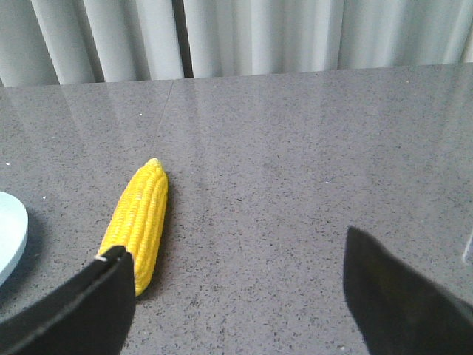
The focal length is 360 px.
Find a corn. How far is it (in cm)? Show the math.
Location: (135, 227)
Endpoints: (112, 217), (161, 231)
Size in the image = sqrt((161 - 112)**2 + (231 - 217)**2) = 51 px
True size ~ 4.7 cm
Depth = focal length * true size / size in the image = 360 * 4.7 / 51 = 33.2 cm
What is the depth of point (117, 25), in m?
0.66
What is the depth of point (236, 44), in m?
0.69
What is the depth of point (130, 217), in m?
0.33
